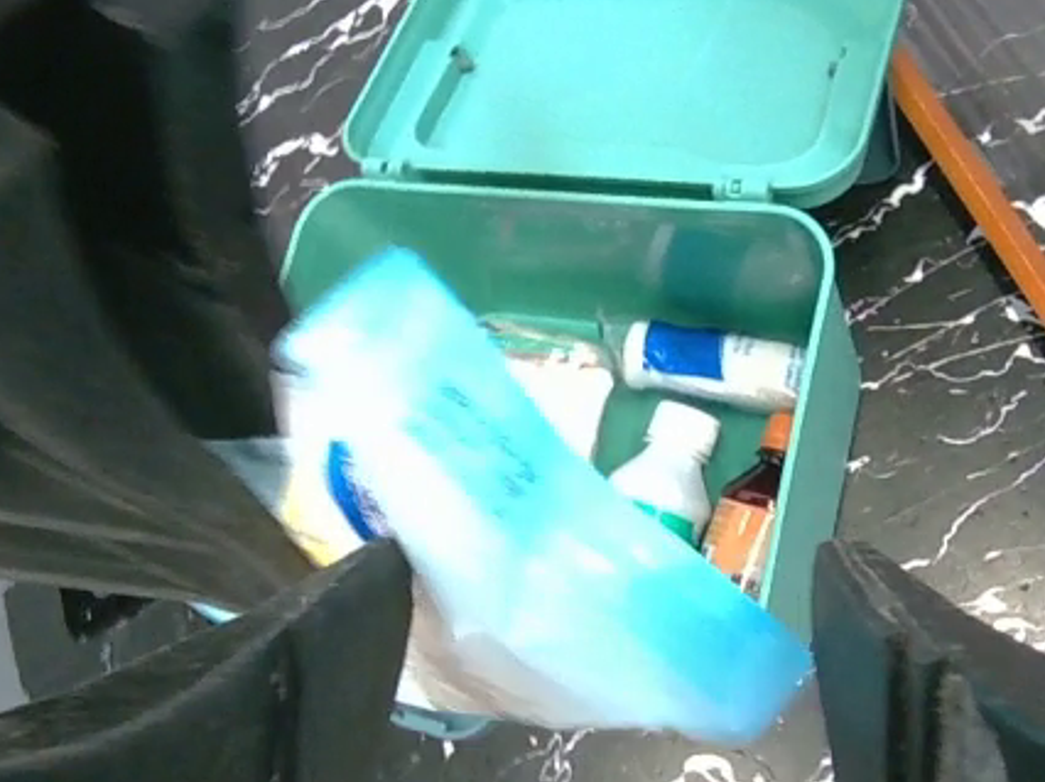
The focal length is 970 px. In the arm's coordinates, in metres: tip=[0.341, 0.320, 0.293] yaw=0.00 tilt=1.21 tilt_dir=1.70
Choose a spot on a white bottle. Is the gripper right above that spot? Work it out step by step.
White bottle: at (707, 364)
Where the gripper would land: (611, 553)
Gap right in the image ≈ -0.042 m (as if seen from straight overhead; perspective puts the point's pixel right of the landing spot)
Gap up in the image ≈ 0.126 m
Image right, in the arm's axes = (cos(yaw), sin(yaw)) = (cos(0.00), sin(0.00)) = (1.000, 0.000)
Image up, in the arm's axes = (-sin(yaw), cos(yaw)) = (0.000, 1.000)
Move = gap right × image right + gap up × image up = -0.042 × (1.000, 0.000) + 0.126 × (0.000, 1.000) = (-0.042, 0.126) m
Target = tip + move = (0.341, 0.320) + (-0.042, 0.126) = (0.299, 0.446) m
Distance to move = √((-0.042)² + 0.126²) = 0.133 m
Lined up (within 0.02 m)? 0.133 ≥ 0.02, so no
